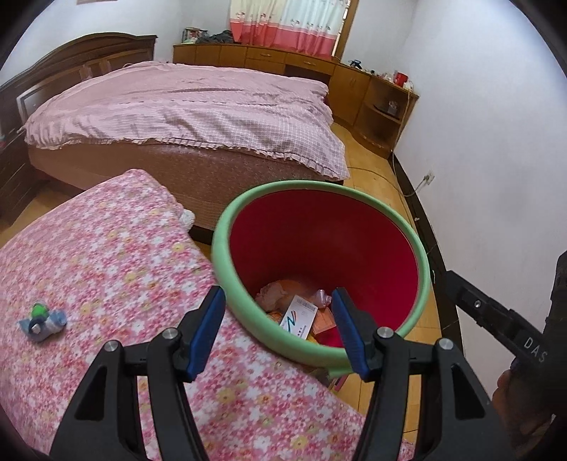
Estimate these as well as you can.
Checking the surface at <444, 154> against the surface at <137, 140>, the farther from the camera turns out to be the surface at <444, 154>.
Along the camera's viewing axis, the surface at <201, 75> is 121.8 centimetres out.
The image puts the surface at <447, 200> at a depth of 104.0 centimetres.
From the lens, the surface at <411, 295> is about 21.1 centimetres away.
Of the surface at <157, 286> and the surface at <267, 112>, the one with the larger depth is the surface at <267, 112>.
The surface at <201, 75> and the surface at <137, 140> sit about 109.9 centimetres from each other.
